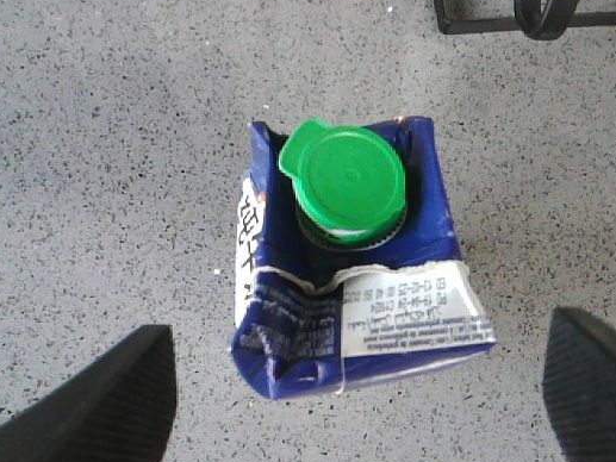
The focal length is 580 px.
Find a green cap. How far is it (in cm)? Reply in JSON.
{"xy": [346, 173], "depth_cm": 15.7}
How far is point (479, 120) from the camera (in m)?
0.389
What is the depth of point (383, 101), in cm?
38.4
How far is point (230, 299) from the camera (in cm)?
33.7
